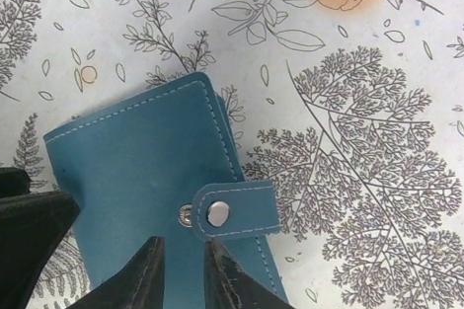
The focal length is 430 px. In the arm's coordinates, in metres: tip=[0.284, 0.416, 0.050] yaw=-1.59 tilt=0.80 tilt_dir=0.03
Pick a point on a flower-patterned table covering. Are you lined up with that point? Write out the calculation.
Flower-patterned table covering: pixel (401, 67)
Where the gripper would land if lowered vertically: (186, 237)
Error right in the image ≈ 0.092 m
Error up in the image ≈ 0.071 m
Image right, in the arm's axes = (cos(yaw), sin(yaw)) = (cos(-1.59), sin(-1.59)) = (-0.019, -1.000)
Image up, in the arm's axes = (-sin(yaw), cos(yaw)) = (1.000, -0.019)
Move = error right * image right + error up * image up = 0.092 * (-0.019, -1.000) + 0.071 * (1.000, -0.019) = (0.069, -0.093) m
New position = tip + move = (0.284, 0.416) + (0.069, -0.093) = (0.353, 0.323) m
Distance to move = sqrt(0.069^2 + (-0.093)^2) = 0.116 m
Lined up (within 0.02 m)? 0.116 >= 0.02, so no
